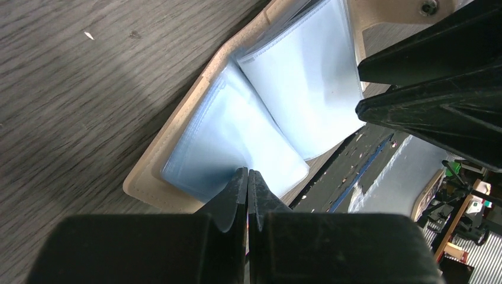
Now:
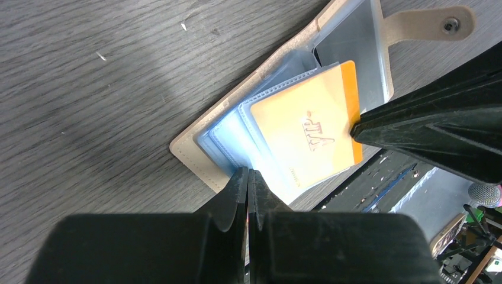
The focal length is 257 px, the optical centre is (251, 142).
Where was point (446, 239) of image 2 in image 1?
[429, 196]
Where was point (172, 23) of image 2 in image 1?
[71, 34]
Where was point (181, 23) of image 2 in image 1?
[84, 32]
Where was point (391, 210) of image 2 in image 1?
[373, 184]
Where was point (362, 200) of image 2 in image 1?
[343, 180]
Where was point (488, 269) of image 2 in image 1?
[468, 211]
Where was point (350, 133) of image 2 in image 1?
moved
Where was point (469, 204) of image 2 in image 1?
[446, 159]
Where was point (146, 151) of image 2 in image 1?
[78, 189]
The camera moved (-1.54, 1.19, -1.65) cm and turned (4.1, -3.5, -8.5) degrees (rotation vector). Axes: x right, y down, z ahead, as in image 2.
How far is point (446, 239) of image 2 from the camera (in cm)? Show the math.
Same point in image 1: (429, 196)
Lens distortion: small
With the camera's turn undone = (429, 196) rotated by (-4.1, 3.5, 8.5) degrees = (445, 247)
Shift in y = 247 - 239 = 8 px, too small to triangulate
Depth ~ 59.2 cm
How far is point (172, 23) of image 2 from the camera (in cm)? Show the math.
Same point in image 1: (71, 34)
Lens distortion: small
With the camera's turn undone = (71, 34) rotated by (-4.1, 3.5, 8.5) degrees = (113, 36)
Shift in x = 113 - 172 = -59 px
Pixels from centre = 113 - 251 = -138 px
Depth = (focal length * move right - pixels from centre * move ahead) / shift = (257 * (-1.54) - (-138) * (-1.65)) / (-59) = (-395.78 - 227.7) / (-59) = -623.48 / (-59) = 10.6 cm
